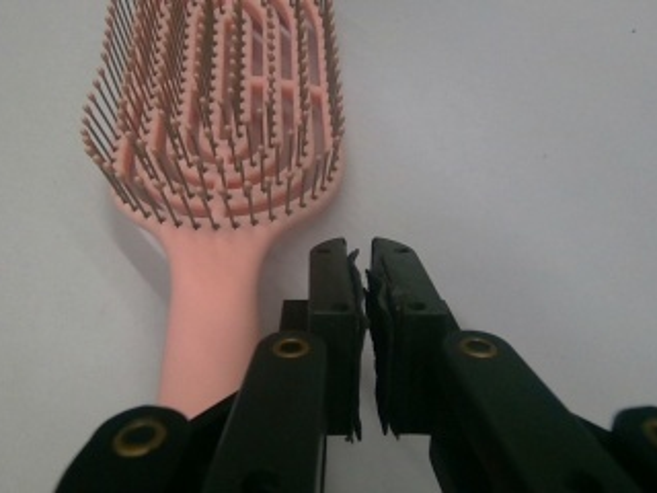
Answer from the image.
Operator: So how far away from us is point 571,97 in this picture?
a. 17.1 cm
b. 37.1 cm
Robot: a
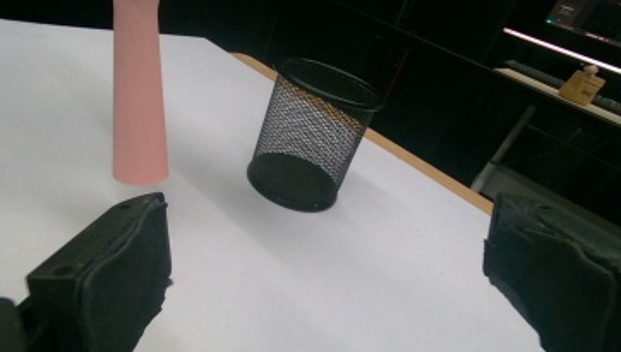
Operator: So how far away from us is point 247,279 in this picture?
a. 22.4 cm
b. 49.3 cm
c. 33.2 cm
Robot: a
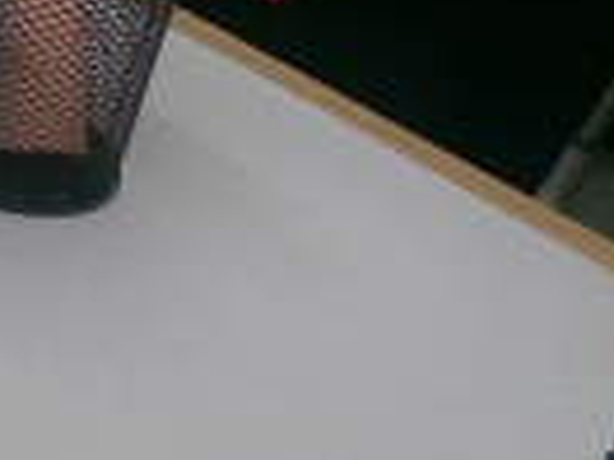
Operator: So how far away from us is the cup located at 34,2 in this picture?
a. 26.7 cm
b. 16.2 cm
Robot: a
